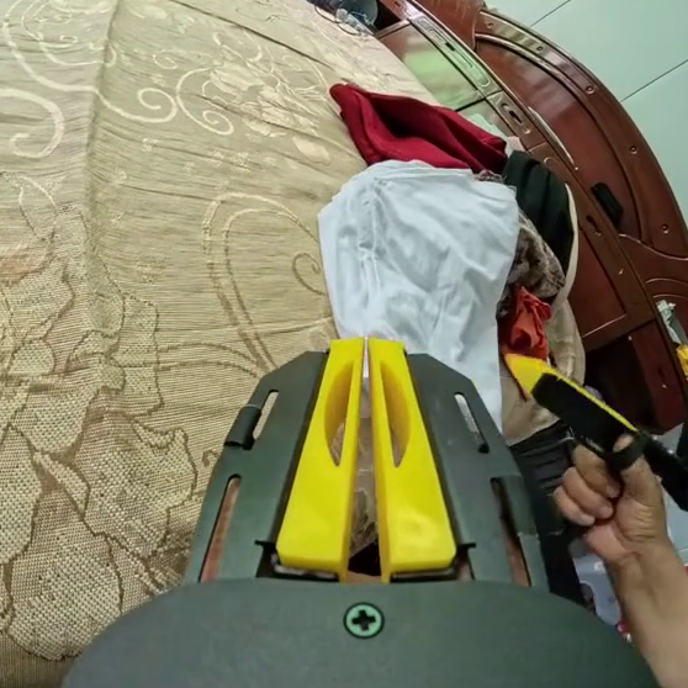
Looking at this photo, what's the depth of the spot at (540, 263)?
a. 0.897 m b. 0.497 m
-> b
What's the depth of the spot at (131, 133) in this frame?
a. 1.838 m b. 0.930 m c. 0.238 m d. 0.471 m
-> c
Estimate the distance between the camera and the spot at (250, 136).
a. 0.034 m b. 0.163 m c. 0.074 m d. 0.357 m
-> d
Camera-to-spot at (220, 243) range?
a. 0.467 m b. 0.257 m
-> b
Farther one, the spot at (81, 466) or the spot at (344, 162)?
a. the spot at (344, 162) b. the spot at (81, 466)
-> a
